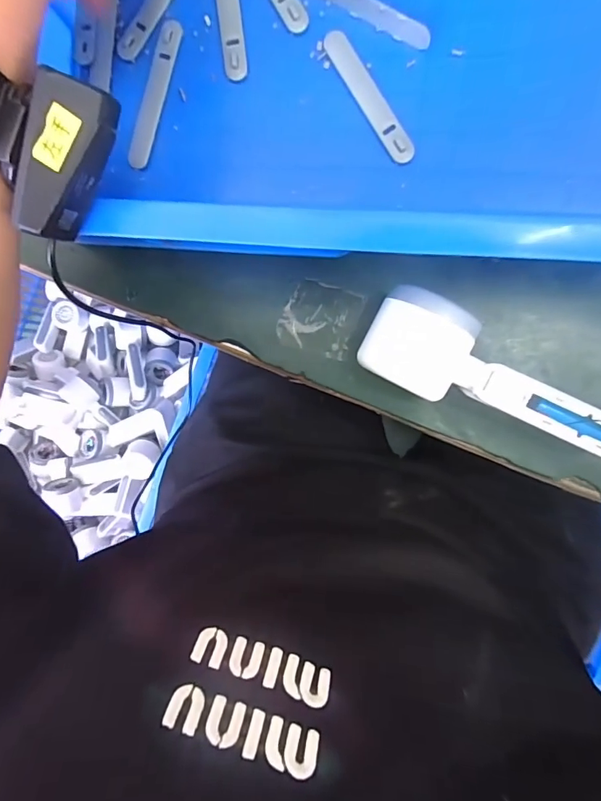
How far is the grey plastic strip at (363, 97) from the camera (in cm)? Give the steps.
Edge pixels: (328, 32), (409, 162)
True span ≈ 9.8 cm
Span in pixels = sqrt((409 - 328)^2 + (162 - 32)^2) = 153 px
Focal length ≈ 450 px
Distance from the camera = focal length * true span / span in pixels = 450 * 9.8 / 153 = 28.8 cm
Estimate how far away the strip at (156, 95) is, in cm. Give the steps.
Edge pixels: (175, 20), (135, 169)
True span ≈ 10.4 cm
Span in pixels = sqrt((175 - 135)^2 + (169 - 20)^2) = 154 px
Distance from the camera = focal length * true span / span in pixels = 450 * 10.4 / 154 = 30.4 cm
